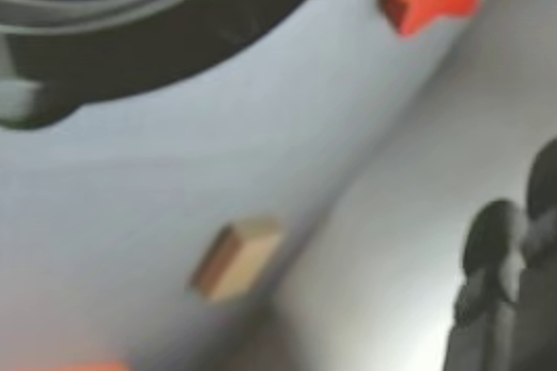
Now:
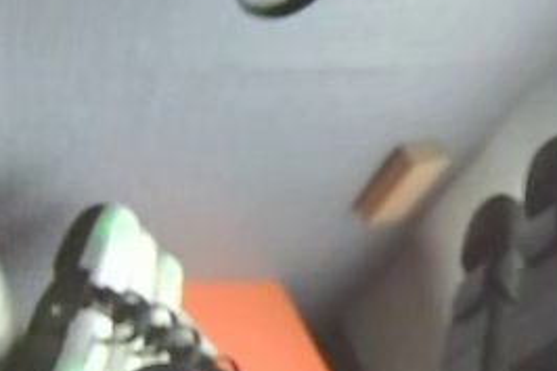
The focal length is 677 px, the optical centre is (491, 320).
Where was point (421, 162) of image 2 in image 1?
[253, 239]
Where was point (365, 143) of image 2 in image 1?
[188, 226]
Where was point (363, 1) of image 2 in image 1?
[149, 100]
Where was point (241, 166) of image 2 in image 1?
[49, 260]
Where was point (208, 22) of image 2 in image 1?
out of view
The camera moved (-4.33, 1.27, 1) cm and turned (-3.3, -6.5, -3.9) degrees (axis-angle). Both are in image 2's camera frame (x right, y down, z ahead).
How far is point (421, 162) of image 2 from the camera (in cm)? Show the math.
Same point in image 1: (253, 239)
Lens distortion: small
Without the rotation = (253, 239) rotated by (3.3, 6.5, 3.9) degrees = (342, 189)
Disparity in x = 342 - 421 = -79 px
Pixels from centre = 342 - 491 = -149 px
Depth = (focal length · move right - pixels from centre · move ahead) / disparity = (677 · (-4.33) - (-149) · 1) / (-79) = (-2931.41 - (-149)) / (-79) = -2782.41 / (-79) = 35.2 cm
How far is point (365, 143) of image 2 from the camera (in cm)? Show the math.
Same point in image 1: (188, 226)
Lens distortion: small
Without the rotation = (188, 226) rotated by (3.3, 6.5, 3.9) degrees = (282, 173)
Disparity in x = 282 - 365 = -83 px
Pixels from centre = 282 - 491 = -209 px
Depth = (focal length · move right - pixels from centre · move ahead) / disparity = (677 · (-4.33) - (-209) · 1) / (-83) = (-2931.41 - (-209)) / (-83) = -2722.41 / (-83) = 32.8 cm
